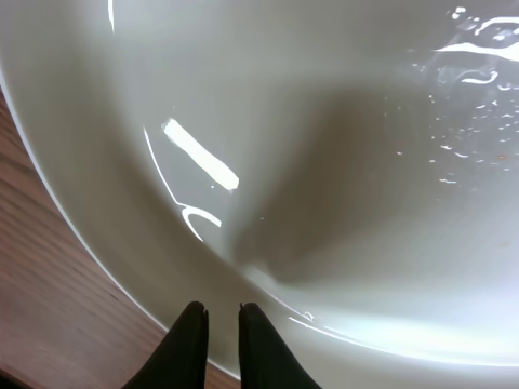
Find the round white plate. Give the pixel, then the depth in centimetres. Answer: column 308, row 162, 8.7 centimetres
